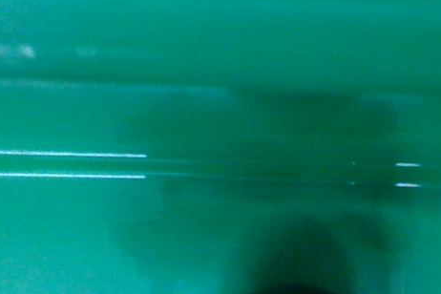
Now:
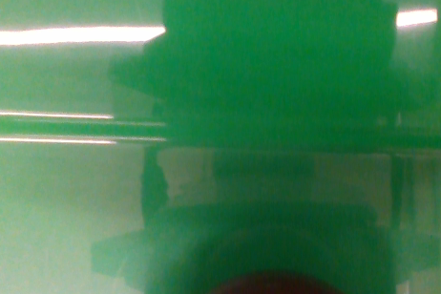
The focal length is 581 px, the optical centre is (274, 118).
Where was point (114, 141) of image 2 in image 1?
[145, 175]
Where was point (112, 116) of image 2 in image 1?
[143, 154]
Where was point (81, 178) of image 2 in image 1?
[118, 206]
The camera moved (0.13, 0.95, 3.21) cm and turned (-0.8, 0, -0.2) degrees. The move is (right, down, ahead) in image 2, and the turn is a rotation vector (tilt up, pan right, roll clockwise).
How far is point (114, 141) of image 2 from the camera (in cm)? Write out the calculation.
In image 1: (145, 175)
Lens distortion: small
Without the rotation = (145, 175) rotated by (0.8, 0, 0.2) degrees = (145, 166)
Disparity in x = 145 - 114 = 31 px
Pixels from centre = 145 - 274 = -129 px
Depth = (focal length · move right - pixels from centre · move ahead) / disparity = (581 · 0.13 - (-129) · 3.21) / 31 = (75.53 - (-414.09)) / 31 = 489.62 / 31 = 15.8 cm
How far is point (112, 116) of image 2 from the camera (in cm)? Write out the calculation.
In image 1: (143, 154)
Lens distortion: small
Without the rotation = (143, 154) rotated by (0.8, 0, 0.2) degrees = (143, 145)
Disparity in x = 143 - 112 = 31 px
Pixels from centre = 143 - 274 = -131 px
Depth = (focal length · move right - pixels from centre · move ahead) / disparity = (581 · 0.13 - (-131) · 3.21) / 31 = (75.53 - (-420.51)) / 31 = 496.04 / 31 = 16.0 cm
